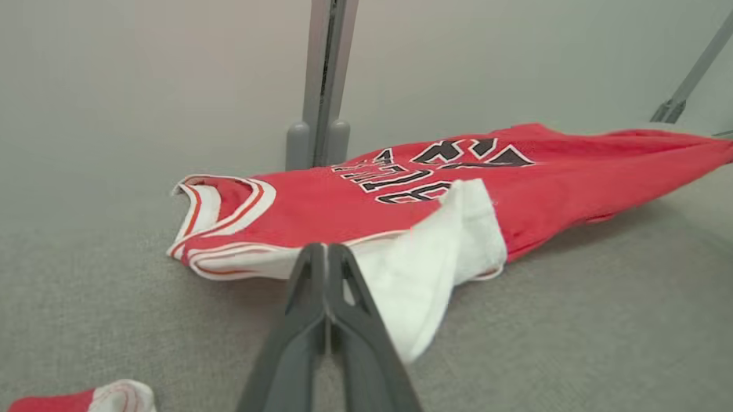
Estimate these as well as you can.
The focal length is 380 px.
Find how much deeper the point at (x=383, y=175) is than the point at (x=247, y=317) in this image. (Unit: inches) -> Around 5 inches.
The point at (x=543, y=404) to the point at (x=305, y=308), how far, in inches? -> Around 6 inches.
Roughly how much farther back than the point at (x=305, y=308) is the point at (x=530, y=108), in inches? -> Around 30 inches.
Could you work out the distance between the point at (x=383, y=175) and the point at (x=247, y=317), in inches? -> Around 7 inches.
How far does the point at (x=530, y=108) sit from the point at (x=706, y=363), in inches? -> Around 28 inches.
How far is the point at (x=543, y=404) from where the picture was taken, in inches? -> Around 7 inches.
